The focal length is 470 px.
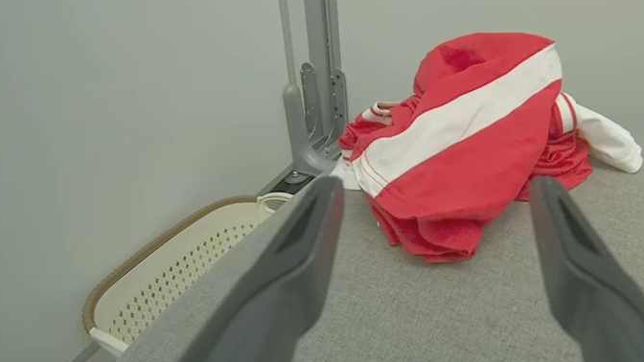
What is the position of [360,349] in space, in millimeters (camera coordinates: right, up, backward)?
(23, -99, -279)

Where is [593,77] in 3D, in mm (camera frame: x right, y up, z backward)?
(440, 171, -687)

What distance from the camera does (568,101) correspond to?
0.362 meters

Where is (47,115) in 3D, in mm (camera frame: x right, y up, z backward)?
(-272, 67, -523)

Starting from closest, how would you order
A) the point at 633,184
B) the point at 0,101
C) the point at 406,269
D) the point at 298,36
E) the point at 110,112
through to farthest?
the point at 406,269, the point at 633,184, the point at 0,101, the point at 110,112, the point at 298,36

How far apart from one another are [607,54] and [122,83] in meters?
0.683

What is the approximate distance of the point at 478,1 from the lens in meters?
0.738

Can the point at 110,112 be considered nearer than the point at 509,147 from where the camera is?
No

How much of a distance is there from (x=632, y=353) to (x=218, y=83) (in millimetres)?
722

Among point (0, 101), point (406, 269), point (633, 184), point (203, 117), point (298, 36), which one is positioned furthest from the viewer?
point (298, 36)

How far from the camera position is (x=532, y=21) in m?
0.701

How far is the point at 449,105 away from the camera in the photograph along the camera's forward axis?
37.0 cm

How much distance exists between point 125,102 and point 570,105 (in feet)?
1.635

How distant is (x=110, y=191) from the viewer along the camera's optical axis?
2.001ft

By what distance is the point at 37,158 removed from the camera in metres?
0.526

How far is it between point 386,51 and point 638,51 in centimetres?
44.4

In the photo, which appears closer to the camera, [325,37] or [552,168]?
[552,168]

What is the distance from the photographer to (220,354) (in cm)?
7.2

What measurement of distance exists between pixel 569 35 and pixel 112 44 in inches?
25.08

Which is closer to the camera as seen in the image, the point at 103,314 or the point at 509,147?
the point at 509,147

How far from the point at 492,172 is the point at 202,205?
1.725 feet

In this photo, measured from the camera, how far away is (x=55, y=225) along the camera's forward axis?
0.558 metres

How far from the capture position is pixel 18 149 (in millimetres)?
506
